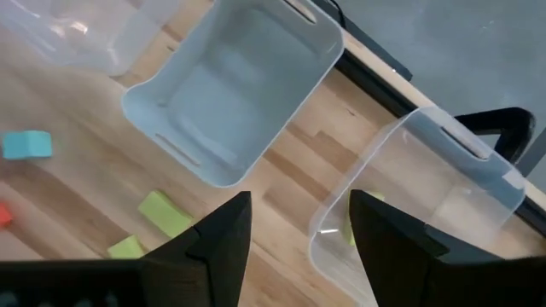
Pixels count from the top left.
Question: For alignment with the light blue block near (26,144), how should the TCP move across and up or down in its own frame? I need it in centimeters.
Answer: It's 30.2 cm left and 4.5 cm down in the gripper's frame.

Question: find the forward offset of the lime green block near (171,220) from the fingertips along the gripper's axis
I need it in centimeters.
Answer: About 19.0 cm, forward only.

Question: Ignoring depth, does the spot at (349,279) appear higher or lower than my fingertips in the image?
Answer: The spot at (349,279) is lower in the image.

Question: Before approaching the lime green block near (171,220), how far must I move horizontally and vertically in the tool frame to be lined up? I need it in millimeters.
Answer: Move 141 mm left and 138 mm down.

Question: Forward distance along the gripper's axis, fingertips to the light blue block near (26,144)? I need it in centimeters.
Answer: The light blue block near (26,144): 20.2 cm.

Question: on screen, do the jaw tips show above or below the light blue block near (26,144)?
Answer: In the picture, the jaw tips are below the light blue block near (26,144).

